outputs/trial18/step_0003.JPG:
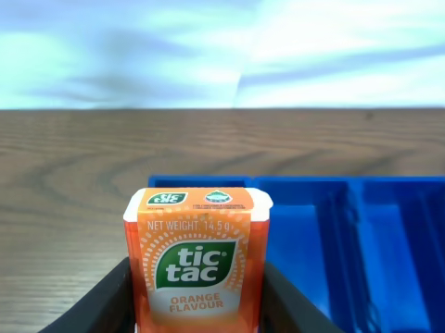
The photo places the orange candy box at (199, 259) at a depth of 7.8 centimetres.
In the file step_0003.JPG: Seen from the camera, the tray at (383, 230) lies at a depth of 36.9 centimetres.
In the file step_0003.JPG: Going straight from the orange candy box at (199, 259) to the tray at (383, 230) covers 35.2 centimetres.
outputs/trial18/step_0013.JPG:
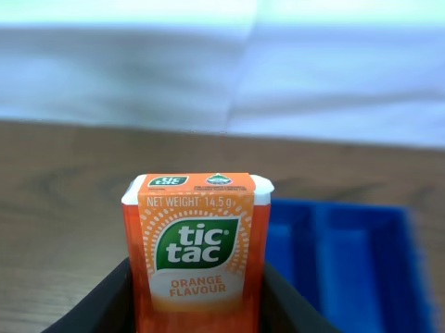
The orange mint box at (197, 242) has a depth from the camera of 7.4 centimetres.
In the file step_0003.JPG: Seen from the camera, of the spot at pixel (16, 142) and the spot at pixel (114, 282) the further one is the spot at pixel (16, 142).
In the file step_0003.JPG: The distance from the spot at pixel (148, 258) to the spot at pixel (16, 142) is 37.9 centimetres.
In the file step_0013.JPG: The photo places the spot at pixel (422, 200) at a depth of 46.3 centimetres.
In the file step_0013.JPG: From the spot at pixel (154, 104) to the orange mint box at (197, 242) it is 34.5 centimetres.
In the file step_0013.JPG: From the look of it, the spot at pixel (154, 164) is 42.7 centimetres from the camera.
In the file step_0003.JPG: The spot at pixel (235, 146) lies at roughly 39.5 centimetres from the camera.
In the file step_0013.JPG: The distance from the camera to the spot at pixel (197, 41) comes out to 29.7 centimetres.
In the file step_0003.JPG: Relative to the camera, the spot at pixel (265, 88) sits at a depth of 37.5 centimetres.
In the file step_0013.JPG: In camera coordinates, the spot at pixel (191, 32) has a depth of 28.8 centimetres.
